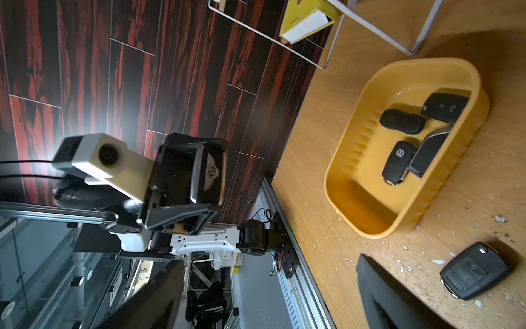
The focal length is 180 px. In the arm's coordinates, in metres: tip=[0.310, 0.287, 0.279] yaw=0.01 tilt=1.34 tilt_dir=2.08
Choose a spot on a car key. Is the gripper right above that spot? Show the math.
Car key: pixel (211, 172)
Where the gripper would land: (488, 278)
Gap right in the image: about -0.086 m
Gap up in the image: about 0.088 m
Image right, in the arm's axes = (cos(yaw), sin(yaw)) = (cos(0.01), sin(0.01)) = (1.000, 0.010)
Image up, in the arm's axes = (-sin(yaw), cos(yaw)) = (-0.010, 1.000)
Move = gap right * image right + gap up * image up = -0.086 * (1.000, 0.010) + 0.088 * (-0.010, 1.000) = (-0.087, 0.087) m
Goal = tip + move = (0.310, 0.287) + (-0.087, 0.087) = (0.223, 0.374) m
Distance to move = sqrt((-0.087)^2 + 0.087^2) = 0.123 m
Lined up (within 0.02 m)? 0.123 >= 0.02, so no
